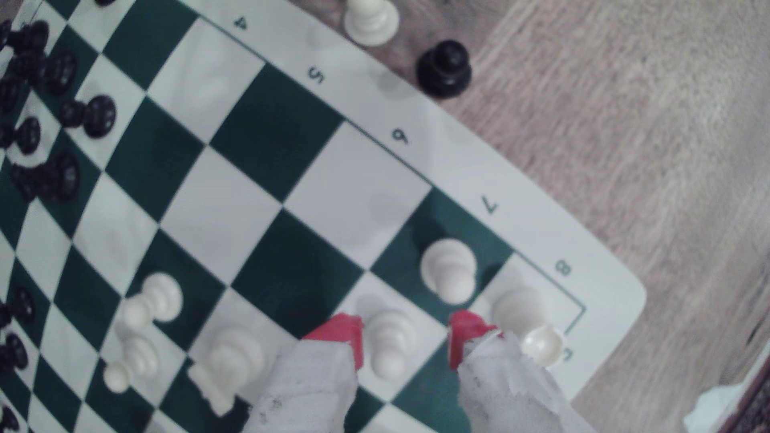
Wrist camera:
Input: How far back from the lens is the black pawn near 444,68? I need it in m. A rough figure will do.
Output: Approximately 0.14m.
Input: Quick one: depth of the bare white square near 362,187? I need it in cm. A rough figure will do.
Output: Approximately 17cm.
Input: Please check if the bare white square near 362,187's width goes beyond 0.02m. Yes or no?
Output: Yes.
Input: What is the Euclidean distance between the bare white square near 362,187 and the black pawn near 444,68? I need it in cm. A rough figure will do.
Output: Approximately 5cm.
